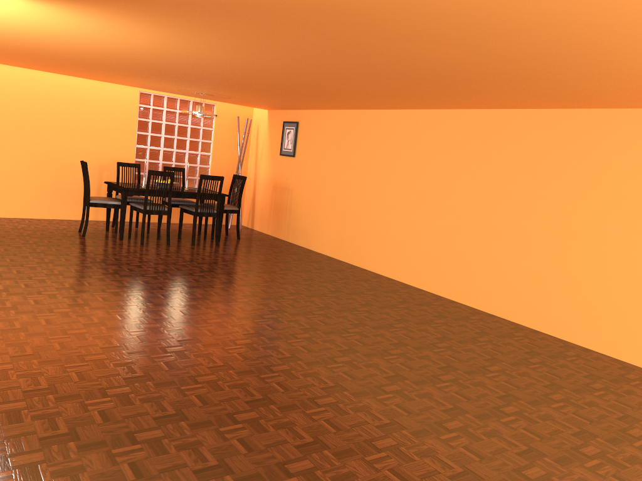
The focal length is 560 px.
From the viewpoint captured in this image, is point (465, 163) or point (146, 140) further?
point (146, 140)

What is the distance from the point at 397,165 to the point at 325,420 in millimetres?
3675

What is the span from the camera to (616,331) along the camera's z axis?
3.87 m

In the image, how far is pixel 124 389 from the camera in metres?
2.49

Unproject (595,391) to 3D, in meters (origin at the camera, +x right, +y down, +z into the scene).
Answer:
(1.57, 0.86, 3.19)

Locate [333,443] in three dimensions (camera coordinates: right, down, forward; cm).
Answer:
(5, 82, 224)

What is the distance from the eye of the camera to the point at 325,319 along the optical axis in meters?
3.98

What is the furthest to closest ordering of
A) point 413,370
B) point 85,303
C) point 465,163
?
point 465,163, point 85,303, point 413,370

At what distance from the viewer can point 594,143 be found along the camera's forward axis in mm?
4009

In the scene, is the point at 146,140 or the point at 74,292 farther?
the point at 146,140

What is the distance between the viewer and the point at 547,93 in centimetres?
359

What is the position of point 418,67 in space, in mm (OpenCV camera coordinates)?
(570, -1010, 3252)

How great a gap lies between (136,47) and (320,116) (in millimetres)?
3273

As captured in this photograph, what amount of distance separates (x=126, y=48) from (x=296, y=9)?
203cm

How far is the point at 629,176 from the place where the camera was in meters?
3.81

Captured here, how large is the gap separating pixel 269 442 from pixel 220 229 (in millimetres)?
4675

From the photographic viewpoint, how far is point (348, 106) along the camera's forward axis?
600cm

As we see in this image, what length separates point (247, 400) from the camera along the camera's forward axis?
2534mm

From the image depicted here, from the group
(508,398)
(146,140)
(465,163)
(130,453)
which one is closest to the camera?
(130,453)

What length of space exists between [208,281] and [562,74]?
3063mm

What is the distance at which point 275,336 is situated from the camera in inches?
136

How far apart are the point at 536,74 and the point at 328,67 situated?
50.6 inches

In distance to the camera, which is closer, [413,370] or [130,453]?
[130,453]
